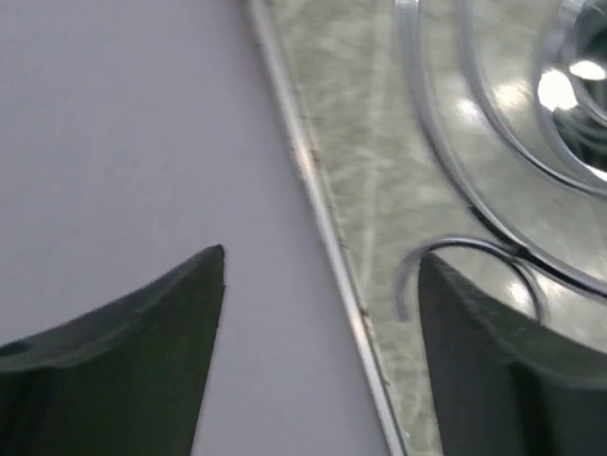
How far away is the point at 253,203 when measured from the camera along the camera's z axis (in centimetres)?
40.0

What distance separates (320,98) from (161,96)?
0.415ft

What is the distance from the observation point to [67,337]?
0.283 feet

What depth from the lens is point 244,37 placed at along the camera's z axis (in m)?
0.433

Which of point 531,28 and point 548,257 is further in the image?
point 548,257

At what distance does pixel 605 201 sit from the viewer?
32.1cm

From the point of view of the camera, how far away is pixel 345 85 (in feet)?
1.283

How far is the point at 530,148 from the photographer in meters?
0.336

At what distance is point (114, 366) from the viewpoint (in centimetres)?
8.3

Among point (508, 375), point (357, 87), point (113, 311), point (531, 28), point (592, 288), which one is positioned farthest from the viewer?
point (357, 87)

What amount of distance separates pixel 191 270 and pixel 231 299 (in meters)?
0.240

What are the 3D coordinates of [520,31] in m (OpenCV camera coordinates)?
(0.146, -0.132, 0.320)

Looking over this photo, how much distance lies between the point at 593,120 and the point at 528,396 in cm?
31.3

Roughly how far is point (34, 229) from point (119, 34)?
0.474ft

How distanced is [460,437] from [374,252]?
12.60 inches

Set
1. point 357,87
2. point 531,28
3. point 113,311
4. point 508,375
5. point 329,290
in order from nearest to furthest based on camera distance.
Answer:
1. point 508,375
2. point 113,311
3. point 531,28
4. point 357,87
5. point 329,290

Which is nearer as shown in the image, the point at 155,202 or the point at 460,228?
the point at 155,202

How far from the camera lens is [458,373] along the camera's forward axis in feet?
0.322

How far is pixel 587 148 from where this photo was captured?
1.044 feet

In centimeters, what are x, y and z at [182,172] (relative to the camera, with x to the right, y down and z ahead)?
(-8.2, -3.8, 34.8)

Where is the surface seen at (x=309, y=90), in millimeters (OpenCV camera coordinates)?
(6, -113, 407)

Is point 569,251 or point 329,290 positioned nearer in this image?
point 569,251

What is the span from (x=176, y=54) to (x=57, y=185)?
5.65 inches
